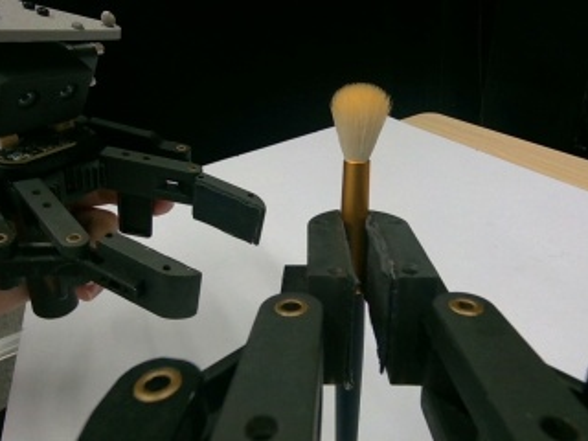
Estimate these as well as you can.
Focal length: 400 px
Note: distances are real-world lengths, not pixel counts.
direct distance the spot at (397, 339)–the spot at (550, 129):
167 centimetres.
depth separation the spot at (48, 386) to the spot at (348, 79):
117 centimetres.
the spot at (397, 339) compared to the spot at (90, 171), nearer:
The spot at (397, 339).
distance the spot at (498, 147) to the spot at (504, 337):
53 centimetres.
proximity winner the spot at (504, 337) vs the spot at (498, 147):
The spot at (504, 337).
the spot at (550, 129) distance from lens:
141 centimetres.
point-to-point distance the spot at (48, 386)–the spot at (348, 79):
138 centimetres.
